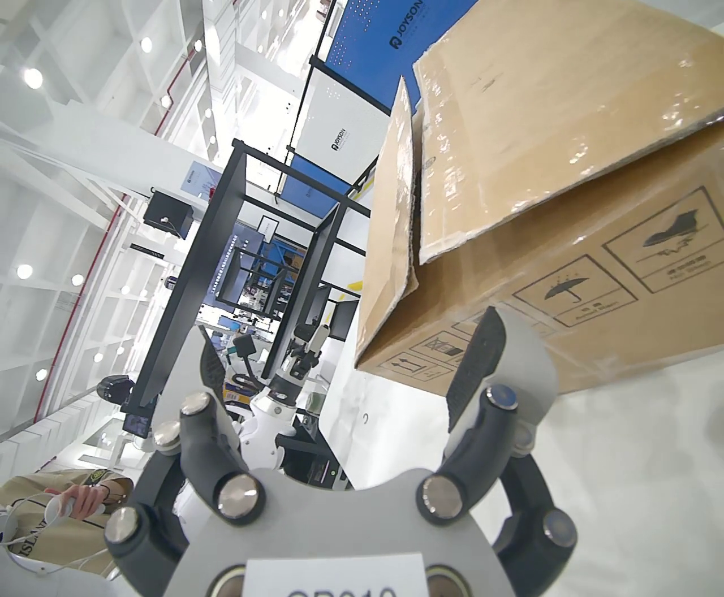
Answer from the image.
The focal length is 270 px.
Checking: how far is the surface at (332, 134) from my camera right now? Approx. 314 cm
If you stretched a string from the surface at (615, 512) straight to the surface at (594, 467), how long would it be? Approx. 3 cm
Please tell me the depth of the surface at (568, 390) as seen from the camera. Approx. 23 cm
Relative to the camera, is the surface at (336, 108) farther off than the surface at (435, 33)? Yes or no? Yes
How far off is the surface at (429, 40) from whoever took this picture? Approx. 185 cm
